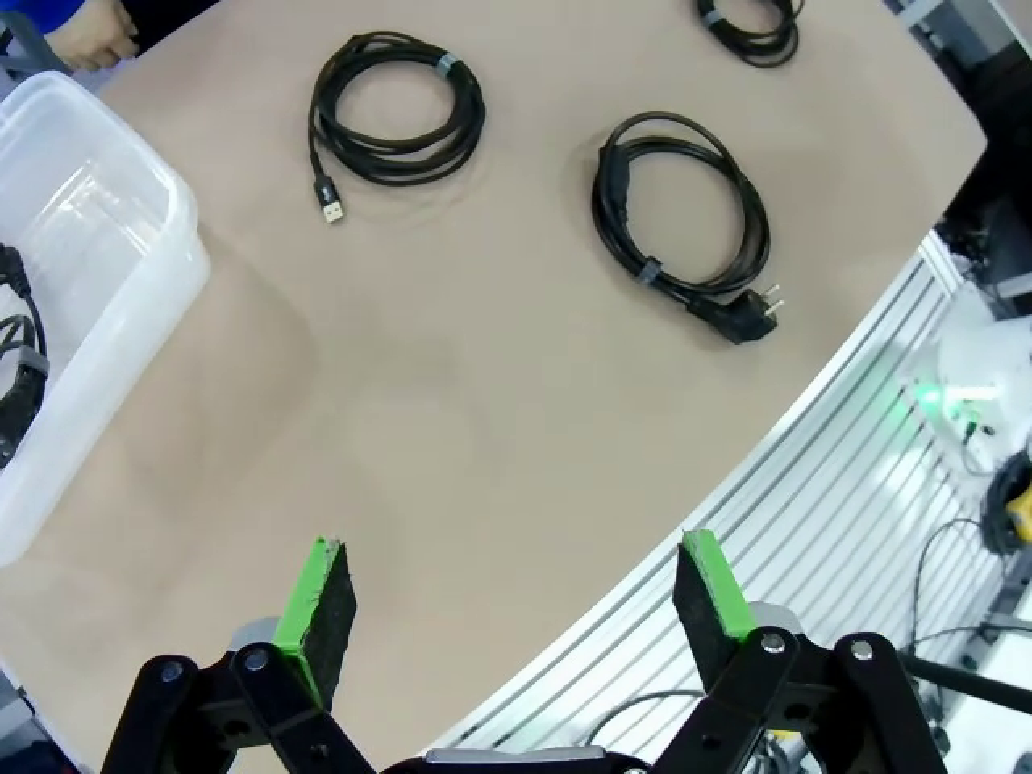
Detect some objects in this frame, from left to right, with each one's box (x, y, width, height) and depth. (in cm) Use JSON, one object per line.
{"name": "clear plastic bin", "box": [0, 73, 210, 493], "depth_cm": 35.7}
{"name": "black USB cable", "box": [0, 243, 50, 226], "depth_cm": 24.7}
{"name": "black power cable", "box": [308, 31, 177, 192], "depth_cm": 40.1}
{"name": "black power cable", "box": [592, 111, 188, 232], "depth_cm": 43.4}
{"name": "black power cable", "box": [697, 0, 108, 68], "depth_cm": 46.9}

